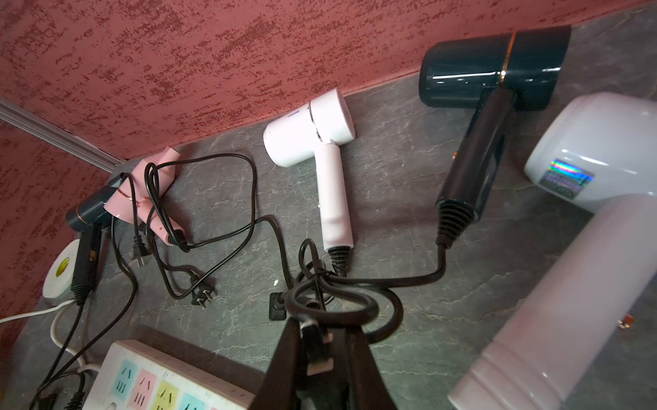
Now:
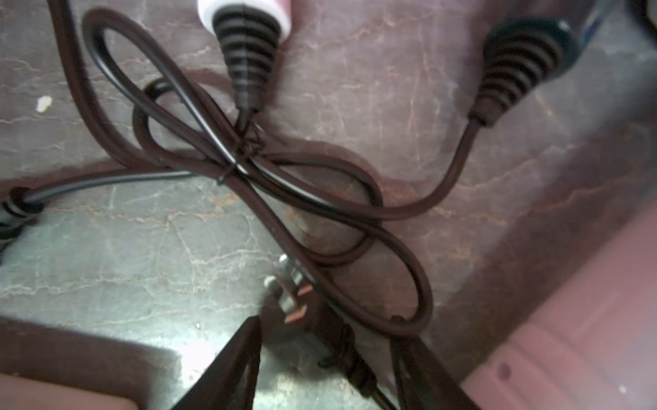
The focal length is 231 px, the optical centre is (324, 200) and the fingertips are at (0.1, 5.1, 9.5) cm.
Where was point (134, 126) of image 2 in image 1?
[298, 278]
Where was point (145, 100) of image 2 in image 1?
[305, 269]
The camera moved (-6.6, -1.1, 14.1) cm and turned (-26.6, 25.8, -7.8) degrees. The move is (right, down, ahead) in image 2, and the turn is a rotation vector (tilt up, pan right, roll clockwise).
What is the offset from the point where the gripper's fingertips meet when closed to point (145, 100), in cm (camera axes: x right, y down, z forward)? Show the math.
Same point in image 1: (305, 269)
Lens distortion: small, but non-square pixels can throw off triangulation
Estimated depth: about 8.6 cm
Right of the camera: about -6.7 cm
Down from the camera: about -3.5 cm
From the fingertips = (right, down, depth) - fingertips = (-6.7, -3.5, 8.6) - (0.1, 5.1, 9.5) = (-6.8, -8.6, -0.9) cm
Between the fingers? no
